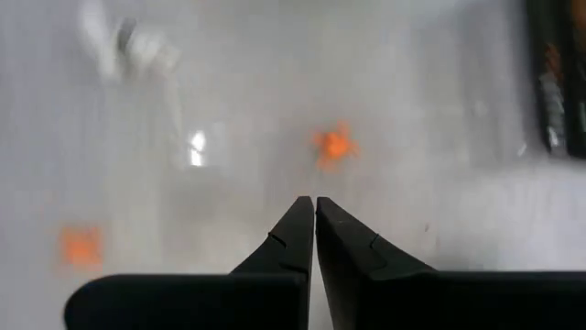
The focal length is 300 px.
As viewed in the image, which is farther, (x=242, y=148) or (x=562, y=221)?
(x=562, y=221)

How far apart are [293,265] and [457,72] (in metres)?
0.194

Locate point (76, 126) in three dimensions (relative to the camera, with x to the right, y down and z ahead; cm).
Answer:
(-12.4, -2.1, 17.0)

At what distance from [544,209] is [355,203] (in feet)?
0.459

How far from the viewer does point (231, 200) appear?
183 millimetres

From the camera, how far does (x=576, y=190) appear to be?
0.213 m

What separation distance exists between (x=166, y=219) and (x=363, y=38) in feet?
0.545

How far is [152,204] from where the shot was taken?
17.7cm

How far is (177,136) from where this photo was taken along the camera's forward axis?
0.178m

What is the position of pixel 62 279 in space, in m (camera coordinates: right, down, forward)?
(-0.134, 0.068, 0.172)

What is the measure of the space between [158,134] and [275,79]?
77 millimetres

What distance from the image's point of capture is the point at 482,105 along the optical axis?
20.1cm

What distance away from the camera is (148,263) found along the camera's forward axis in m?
0.178

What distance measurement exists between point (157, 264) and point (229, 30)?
0.147m

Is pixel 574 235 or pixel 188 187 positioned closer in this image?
pixel 188 187

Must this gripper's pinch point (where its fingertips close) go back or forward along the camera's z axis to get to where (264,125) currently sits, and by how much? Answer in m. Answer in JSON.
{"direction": "forward", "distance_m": 0.075}

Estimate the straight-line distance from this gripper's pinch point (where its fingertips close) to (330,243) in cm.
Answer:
2.7

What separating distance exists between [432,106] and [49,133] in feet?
0.769

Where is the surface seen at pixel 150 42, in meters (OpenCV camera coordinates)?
(-0.079, -0.067, 0.166)

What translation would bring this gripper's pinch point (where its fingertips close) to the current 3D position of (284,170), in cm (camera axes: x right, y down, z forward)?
(-1.5, -1.4, 7.7)

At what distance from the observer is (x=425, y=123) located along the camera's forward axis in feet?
0.645

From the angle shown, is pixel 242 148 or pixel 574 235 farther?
pixel 574 235

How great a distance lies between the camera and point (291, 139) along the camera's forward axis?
18.6 centimetres

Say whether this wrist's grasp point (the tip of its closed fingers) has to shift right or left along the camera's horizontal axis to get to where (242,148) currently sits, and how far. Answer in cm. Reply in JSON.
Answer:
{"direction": "left", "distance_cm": 4.1}

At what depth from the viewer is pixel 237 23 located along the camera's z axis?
7.07 inches
